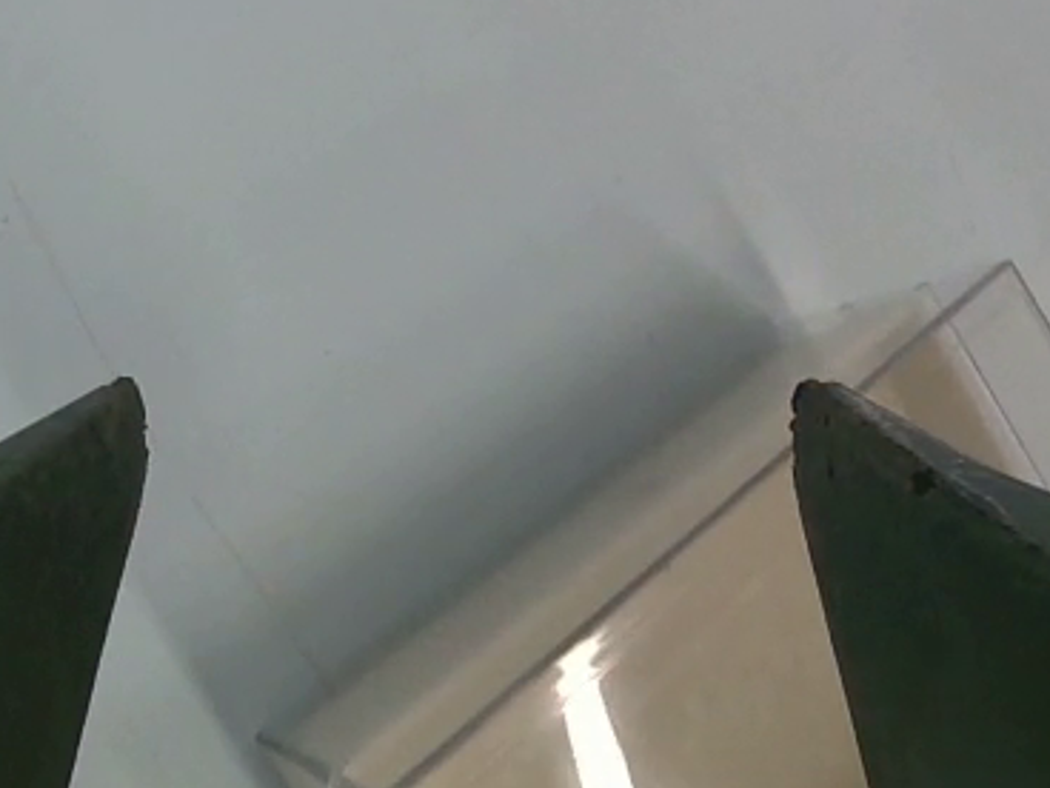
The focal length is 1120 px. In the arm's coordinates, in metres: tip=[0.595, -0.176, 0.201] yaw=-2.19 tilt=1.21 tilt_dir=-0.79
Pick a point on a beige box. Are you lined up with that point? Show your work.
Beige box: pixel (600, 760)
Where the gripper would land if lowered straight down: (208, 514)
Gap right in the picture ≈ 0.100 m
Gap up in the picture ≈ -0.065 m
Picture right, in the arm's axes = (cos(yaw), sin(yaw)) = (cos(-2.19), sin(-2.19)) = (-0.580, -0.814)
Picture up, in the arm's axes = (-sin(yaw), cos(yaw)) = (0.814, -0.580)
Move = gap right × picture right + gap up × picture up = 0.100 × (-0.580, -0.814) + (-0.065) × (0.814, -0.580) = (-0.111, -0.044) m
Target = tip + move = (0.595, -0.176) + (-0.111, -0.044) = (0.484, -0.220) m
Distance to move = √((-0.111)² + (-0.044)²) = 0.119 m
Lined up (within 0.02 m)? 0.119 ≥ 0.02, so no
